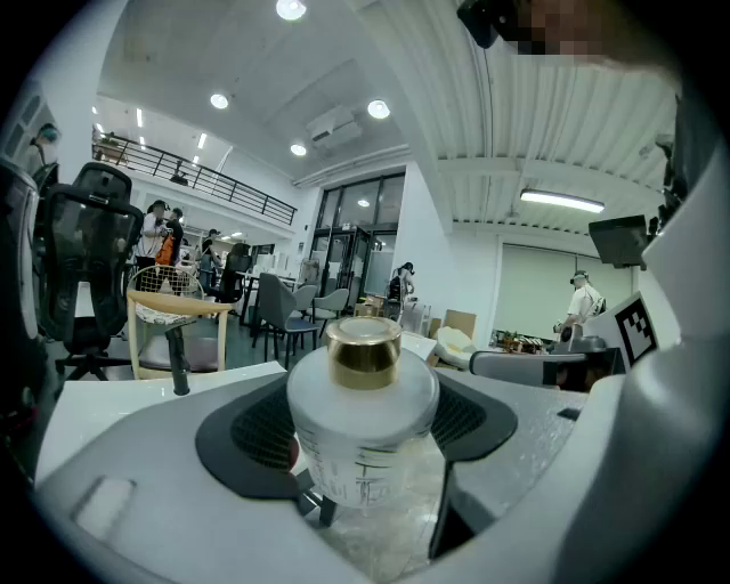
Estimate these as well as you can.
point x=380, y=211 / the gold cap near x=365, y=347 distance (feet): 17
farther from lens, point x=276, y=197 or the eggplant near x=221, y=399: Eggplant not visible.
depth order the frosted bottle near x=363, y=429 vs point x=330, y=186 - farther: point x=330, y=186
